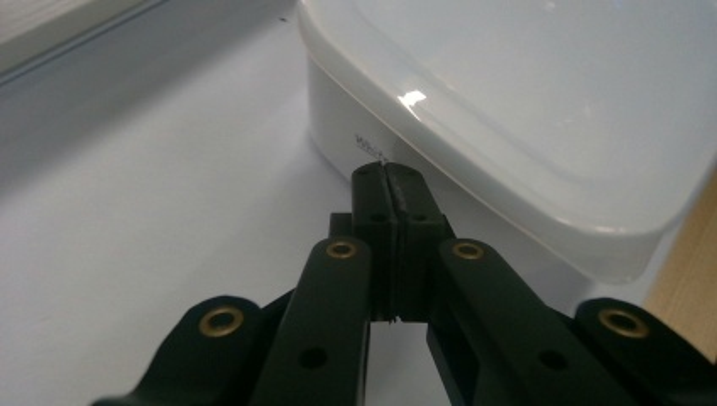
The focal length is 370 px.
Point (293, 146) vs point (470, 274): is the first one nearer the camera? Reply YES or NO.
=> NO
Estimate how far from the lens point (582, 318) is.
=> 6.0 cm
Could you tell me how far apart point (293, 146) and point (582, 318) really are?
=> 11.5 cm
